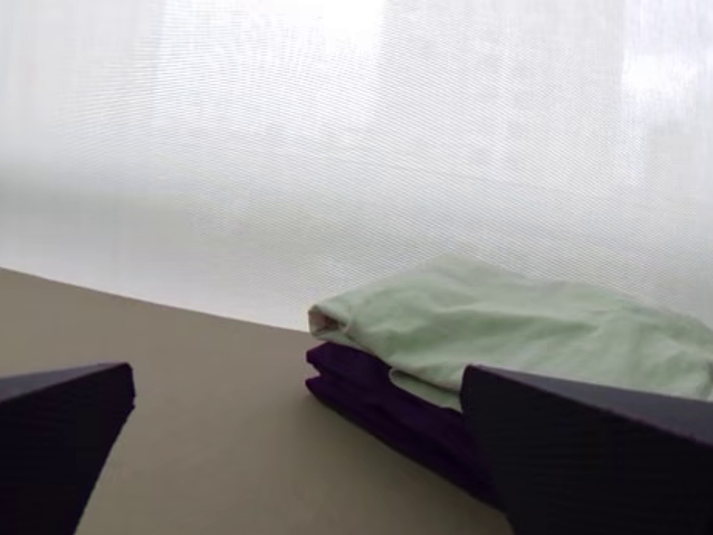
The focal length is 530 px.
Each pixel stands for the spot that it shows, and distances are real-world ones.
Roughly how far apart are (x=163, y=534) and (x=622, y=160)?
1.964 feet

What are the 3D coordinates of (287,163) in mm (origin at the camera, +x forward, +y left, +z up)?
(614, 80, 122)

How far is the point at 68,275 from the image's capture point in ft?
2.210

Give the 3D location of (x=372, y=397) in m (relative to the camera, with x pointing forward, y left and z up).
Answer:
(0.382, -0.013, -0.095)

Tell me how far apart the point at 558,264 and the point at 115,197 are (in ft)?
1.856

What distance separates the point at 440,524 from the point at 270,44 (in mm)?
532

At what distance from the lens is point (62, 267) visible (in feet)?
2.203

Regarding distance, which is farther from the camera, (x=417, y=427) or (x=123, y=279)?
(x=123, y=279)

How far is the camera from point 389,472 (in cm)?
34.2

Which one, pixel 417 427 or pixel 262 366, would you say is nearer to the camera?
pixel 417 427

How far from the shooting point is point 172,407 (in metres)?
0.380

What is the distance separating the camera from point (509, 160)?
0.590 m

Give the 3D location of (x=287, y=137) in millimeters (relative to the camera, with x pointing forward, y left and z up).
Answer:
(607, 79, 152)

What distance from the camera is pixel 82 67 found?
24.02 inches

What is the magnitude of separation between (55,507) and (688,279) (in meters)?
0.714

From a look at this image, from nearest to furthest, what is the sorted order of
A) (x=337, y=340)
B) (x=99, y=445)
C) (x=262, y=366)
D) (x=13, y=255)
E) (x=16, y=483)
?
(x=16, y=483) → (x=99, y=445) → (x=337, y=340) → (x=262, y=366) → (x=13, y=255)

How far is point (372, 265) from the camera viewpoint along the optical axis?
2.065 ft

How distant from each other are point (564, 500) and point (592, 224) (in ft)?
1.925

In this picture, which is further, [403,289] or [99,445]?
[403,289]

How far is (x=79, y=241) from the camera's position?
661 mm

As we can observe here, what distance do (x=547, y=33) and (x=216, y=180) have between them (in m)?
0.438

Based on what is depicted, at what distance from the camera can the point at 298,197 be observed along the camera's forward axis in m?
0.621

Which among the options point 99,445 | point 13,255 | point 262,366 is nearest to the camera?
point 99,445
